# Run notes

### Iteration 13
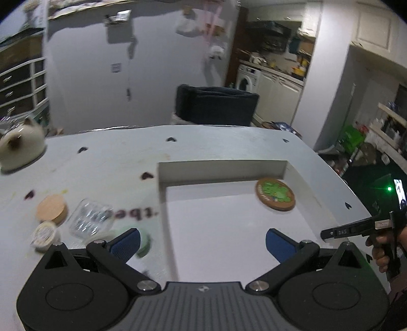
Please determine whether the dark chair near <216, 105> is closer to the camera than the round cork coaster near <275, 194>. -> No
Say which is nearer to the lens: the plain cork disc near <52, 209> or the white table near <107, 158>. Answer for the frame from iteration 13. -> The plain cork disc
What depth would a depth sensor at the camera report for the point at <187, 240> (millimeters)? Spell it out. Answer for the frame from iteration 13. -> Two hundred ninety-three millimetres

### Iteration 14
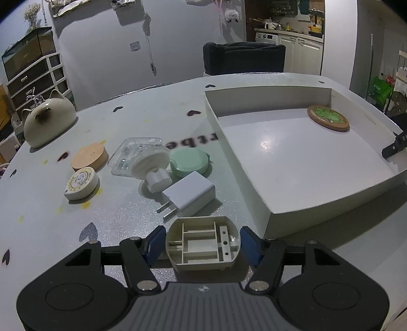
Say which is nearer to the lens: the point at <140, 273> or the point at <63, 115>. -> The point at <140, 273>
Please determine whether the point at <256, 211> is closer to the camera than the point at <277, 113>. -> Yes
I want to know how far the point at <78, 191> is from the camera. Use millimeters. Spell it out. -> Two hundred seventeen millimetres
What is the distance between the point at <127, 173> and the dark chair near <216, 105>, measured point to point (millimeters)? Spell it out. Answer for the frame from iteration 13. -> Five hundred nine millimetres
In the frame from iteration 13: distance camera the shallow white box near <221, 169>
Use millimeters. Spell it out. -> Four hundred millimetres

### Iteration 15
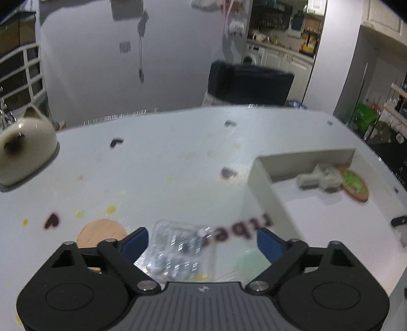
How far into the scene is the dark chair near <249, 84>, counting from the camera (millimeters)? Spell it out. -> Six hundred eight millimetres
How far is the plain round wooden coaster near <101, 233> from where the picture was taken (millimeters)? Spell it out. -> One hundred ninety-four millimetres
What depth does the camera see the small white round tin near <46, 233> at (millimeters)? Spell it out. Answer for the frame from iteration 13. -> Two hundred twenty-seven millimetres
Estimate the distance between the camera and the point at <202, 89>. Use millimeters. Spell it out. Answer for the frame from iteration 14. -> Four hundred fifty-two millimetres

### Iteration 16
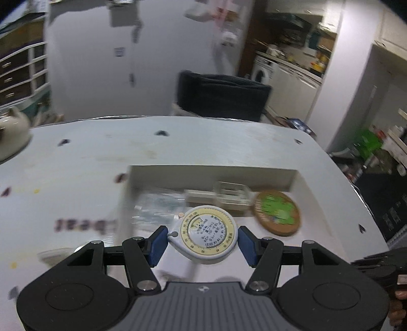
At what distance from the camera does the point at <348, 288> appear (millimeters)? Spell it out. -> Forty-seven millimetres
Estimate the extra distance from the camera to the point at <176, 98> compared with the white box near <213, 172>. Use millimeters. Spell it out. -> Three hundred forty-three millimetres
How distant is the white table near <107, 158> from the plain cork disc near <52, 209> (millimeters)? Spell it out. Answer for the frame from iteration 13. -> One hundred ninety-seven millimetres
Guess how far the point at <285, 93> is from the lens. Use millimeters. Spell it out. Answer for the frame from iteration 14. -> Three hundred thirty-one millimetres
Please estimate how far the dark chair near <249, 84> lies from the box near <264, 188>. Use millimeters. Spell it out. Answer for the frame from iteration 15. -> Five hundred twenty-nine millimetres
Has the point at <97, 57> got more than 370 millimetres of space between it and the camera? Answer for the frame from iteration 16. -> Yes
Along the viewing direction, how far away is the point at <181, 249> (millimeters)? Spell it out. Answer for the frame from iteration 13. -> Two hundred seventy-eight millimetres
